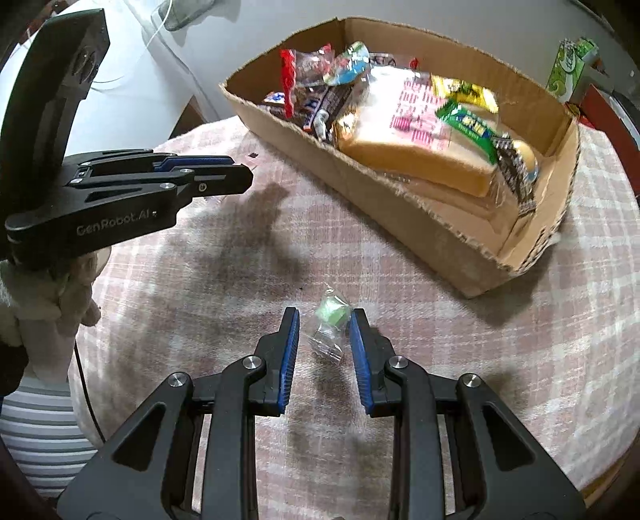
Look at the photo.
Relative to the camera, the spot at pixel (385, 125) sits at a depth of 0.140 m.
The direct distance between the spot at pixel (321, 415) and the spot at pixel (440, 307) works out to 0.101 m.
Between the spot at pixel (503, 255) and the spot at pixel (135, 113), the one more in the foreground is the spot at pixel (503, 255).
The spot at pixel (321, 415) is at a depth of 0.131 m.
